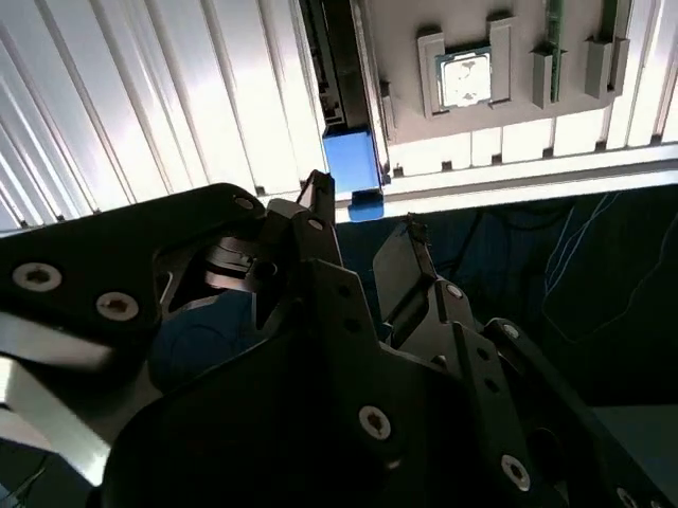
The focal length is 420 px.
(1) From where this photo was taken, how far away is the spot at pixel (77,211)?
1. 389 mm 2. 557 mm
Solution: 1
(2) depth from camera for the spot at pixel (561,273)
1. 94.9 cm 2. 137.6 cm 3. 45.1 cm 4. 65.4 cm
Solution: 2
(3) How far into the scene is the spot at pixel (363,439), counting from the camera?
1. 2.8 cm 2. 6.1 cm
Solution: 2
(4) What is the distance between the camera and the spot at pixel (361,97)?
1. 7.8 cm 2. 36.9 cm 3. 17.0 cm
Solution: 3
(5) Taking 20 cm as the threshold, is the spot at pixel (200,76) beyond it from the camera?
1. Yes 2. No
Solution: 1
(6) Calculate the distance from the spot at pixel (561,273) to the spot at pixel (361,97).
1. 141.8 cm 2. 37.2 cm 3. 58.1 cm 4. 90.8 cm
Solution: 1
